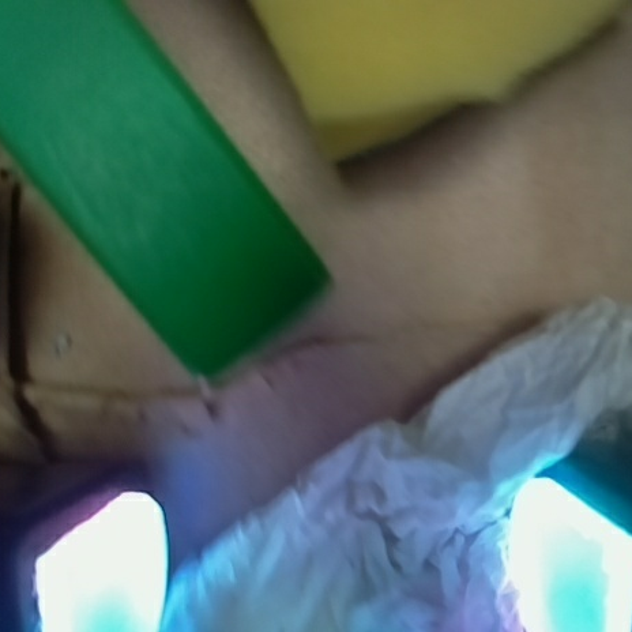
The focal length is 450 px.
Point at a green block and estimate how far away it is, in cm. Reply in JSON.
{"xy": [68, 78], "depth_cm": 3.2}
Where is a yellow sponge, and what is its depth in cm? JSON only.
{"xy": [376, 67], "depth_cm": 4.0}
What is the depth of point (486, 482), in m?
0.07
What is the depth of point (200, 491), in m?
0.07
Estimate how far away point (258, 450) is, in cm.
6.8
